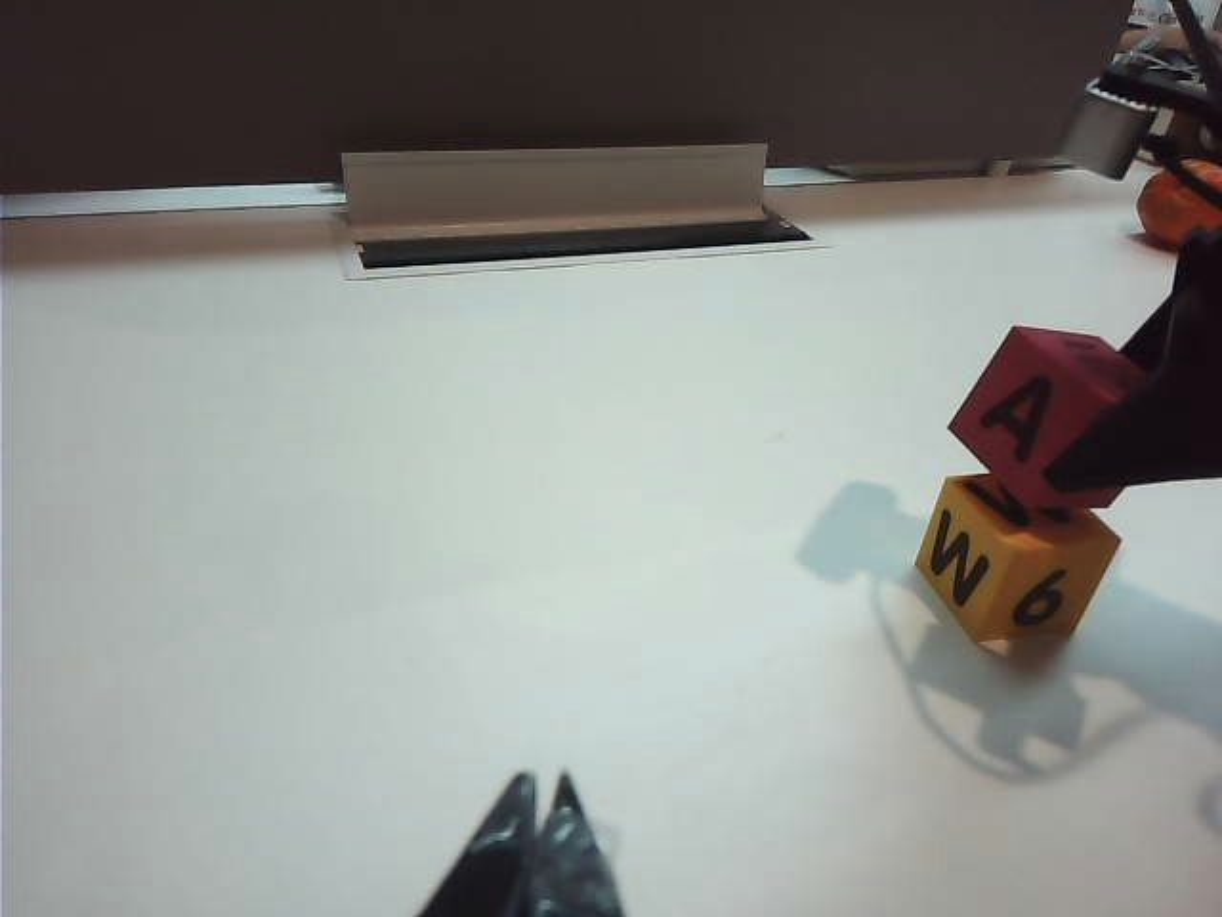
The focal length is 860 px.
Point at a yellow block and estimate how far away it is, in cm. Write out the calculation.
Position in the image: (1016, 572)
Opposite edges: (985, 639), (1031, 511)
Apparent size = sqrt((1031 - 985)^2 + (639 - 511)^2) = 136 px
Actual size: about 5.6 cm
Depth = focal length * actual size / apparent size = 860 * 5.6 / 136 = 35.4 cm
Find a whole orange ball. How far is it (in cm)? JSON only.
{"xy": [1173, 209], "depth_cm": 77.3}
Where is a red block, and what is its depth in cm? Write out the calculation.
Position in the image: (1045, 383)
Opposite edges: (1026, 505), (1059, 330)
Apparent size = sqrt((1059 - 1026)^2 + (505 - 330)^2) = 178 px
Actual size: about 6.7 cm
Depth = focal length * actual size / apparent size = 860 * 6.7 / 178 = 32.4 cm
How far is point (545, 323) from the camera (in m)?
0.571
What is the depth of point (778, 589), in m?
0.376
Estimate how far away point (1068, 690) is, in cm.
34.0
